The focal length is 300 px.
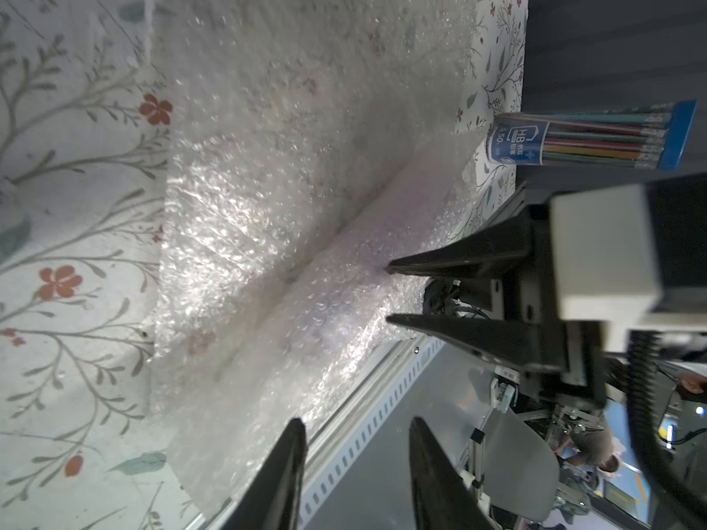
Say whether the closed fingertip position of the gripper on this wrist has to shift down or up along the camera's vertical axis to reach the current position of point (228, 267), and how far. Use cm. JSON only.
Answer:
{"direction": "up", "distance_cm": 4.9}

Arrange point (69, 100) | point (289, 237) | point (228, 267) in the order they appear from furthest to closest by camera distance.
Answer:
point (289, 237) → point (228, 267) → point (69, 100)

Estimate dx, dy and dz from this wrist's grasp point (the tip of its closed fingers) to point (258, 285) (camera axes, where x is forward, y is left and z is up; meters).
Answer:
(0.114, 0.067, 0.037)

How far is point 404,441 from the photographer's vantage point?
1.448 ft

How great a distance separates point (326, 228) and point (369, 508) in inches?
14.98

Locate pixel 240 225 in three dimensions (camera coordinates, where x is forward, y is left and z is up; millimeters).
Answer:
(190, 72, 24)

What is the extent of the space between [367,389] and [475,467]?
60.2cm

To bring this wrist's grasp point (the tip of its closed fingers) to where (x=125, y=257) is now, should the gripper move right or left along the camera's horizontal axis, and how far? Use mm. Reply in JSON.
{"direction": "left", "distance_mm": 115}

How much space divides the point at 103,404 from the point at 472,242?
213mm

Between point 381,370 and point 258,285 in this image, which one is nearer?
point 258,285

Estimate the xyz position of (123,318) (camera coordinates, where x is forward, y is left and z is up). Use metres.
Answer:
(0.155, 0.120, -0.026)

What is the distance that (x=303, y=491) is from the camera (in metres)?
0.292

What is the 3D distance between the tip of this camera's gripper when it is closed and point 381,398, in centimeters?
28.9

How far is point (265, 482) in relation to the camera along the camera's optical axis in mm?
68

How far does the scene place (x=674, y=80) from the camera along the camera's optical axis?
1.405 ft

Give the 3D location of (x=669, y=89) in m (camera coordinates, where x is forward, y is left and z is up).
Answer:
(0.435, -0.465, 0.242)

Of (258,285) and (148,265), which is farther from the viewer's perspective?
(258,285)

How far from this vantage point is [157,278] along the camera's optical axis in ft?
0.532

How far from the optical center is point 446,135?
1.141 ft

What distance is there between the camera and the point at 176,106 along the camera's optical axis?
15.2 cm

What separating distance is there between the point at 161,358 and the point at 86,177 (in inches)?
3.77

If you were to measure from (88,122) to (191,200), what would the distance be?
51 mm

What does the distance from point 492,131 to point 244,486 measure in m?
0.479

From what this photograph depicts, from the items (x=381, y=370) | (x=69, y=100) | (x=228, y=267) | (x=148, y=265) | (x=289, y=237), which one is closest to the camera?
(x=69, y=100)

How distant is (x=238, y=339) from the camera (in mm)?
206

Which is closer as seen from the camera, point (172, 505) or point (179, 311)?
point (179, 311)

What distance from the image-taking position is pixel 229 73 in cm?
16.7
